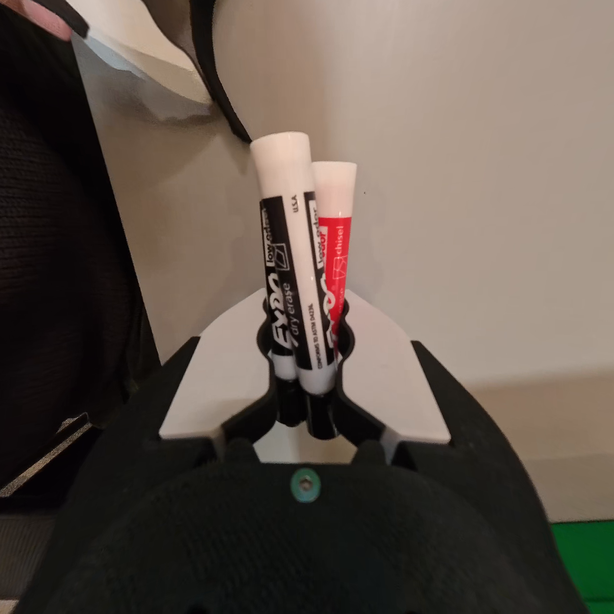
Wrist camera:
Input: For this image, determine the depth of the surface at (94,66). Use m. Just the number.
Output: 0.159
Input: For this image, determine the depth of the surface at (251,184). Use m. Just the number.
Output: 0.169
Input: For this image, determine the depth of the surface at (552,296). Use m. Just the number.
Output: 0.171
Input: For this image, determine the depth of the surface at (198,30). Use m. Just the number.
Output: 0.145
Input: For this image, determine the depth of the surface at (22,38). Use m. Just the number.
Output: 0.180
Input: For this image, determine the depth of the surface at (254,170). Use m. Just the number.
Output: 0.167
